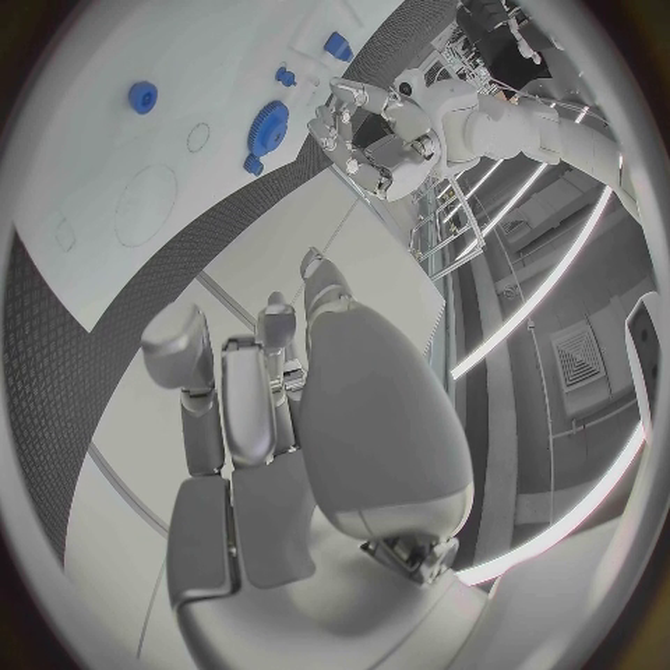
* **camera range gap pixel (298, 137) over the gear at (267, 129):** 91 mm
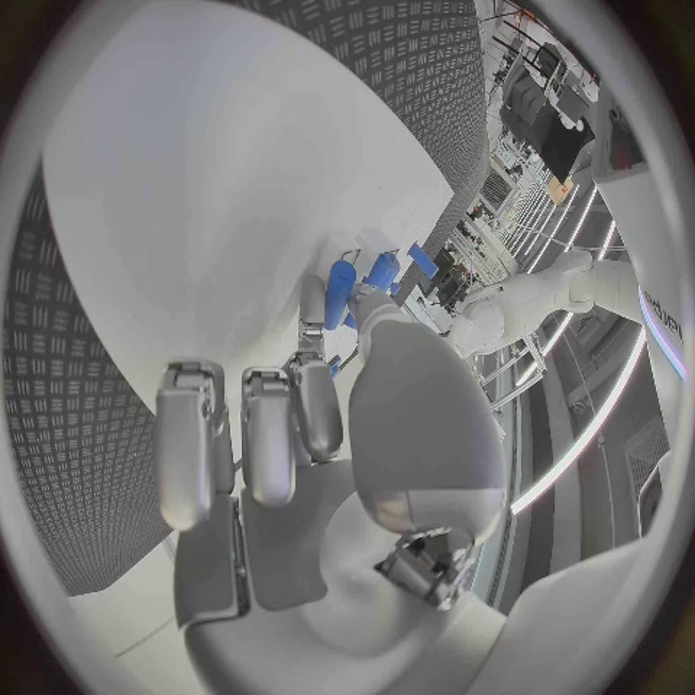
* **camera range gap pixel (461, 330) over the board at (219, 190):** 301 mm
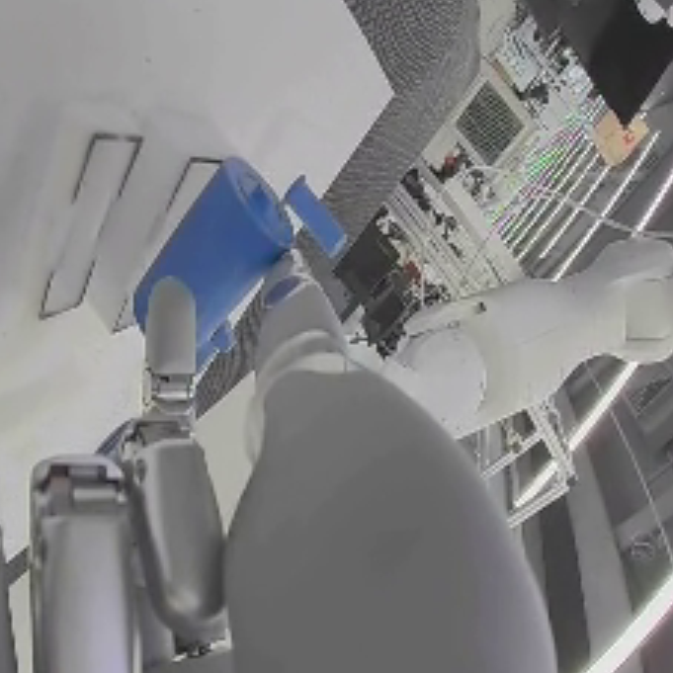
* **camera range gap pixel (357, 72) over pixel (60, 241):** 122 mm
